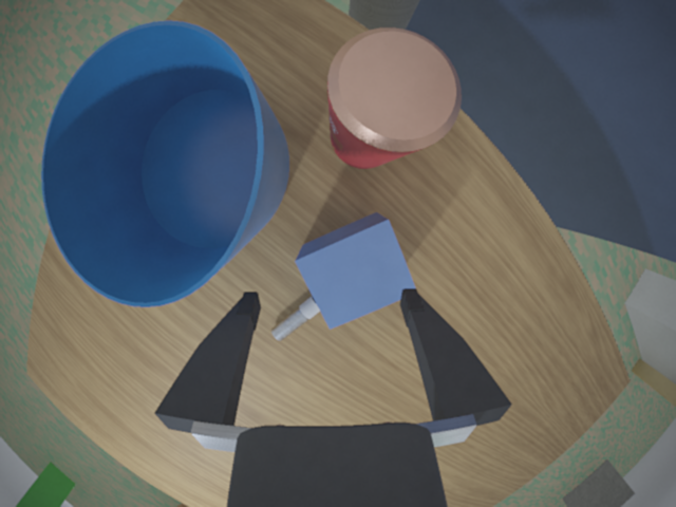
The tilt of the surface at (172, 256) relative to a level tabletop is 87°.
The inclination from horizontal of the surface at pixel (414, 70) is 0°.
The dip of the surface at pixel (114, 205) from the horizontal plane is 87°.
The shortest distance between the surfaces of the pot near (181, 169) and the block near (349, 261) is 31 mm.
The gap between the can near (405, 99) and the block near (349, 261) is 36 mm.
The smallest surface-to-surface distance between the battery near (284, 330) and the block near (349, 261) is 7 mm.
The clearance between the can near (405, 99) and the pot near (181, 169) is 29 mm.
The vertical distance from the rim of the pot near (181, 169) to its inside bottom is 109 mm.
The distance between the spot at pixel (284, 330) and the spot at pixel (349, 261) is 97 mm.
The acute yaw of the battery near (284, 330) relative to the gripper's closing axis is 40°.
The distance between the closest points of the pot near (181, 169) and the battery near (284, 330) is 70 mm.
